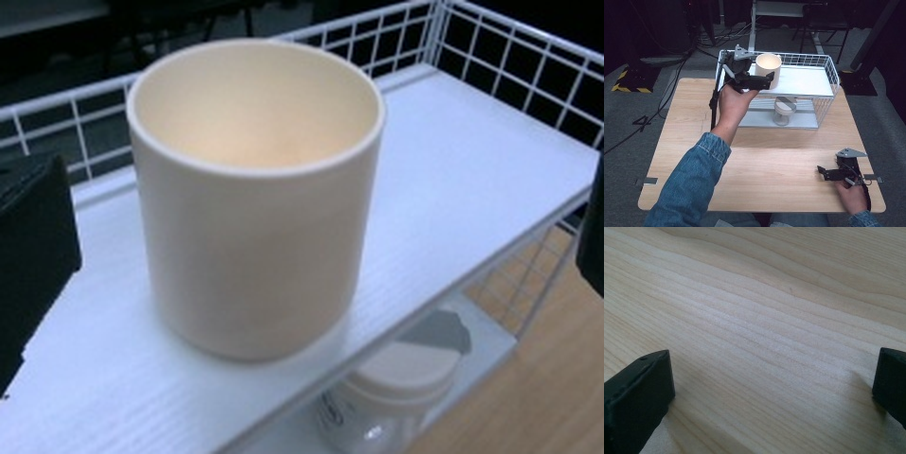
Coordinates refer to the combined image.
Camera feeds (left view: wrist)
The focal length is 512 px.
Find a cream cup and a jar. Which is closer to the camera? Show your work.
Cream cup: pixel (254, 189), depth: about 13.4 cm
Jar: pixel (389, 391), depth: about 26.5 cm
Compare the depths: 13.4 < 26.5
Answer: cream cup
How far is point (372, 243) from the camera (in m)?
0.24
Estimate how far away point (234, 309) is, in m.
0.17
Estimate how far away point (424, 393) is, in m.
0.27
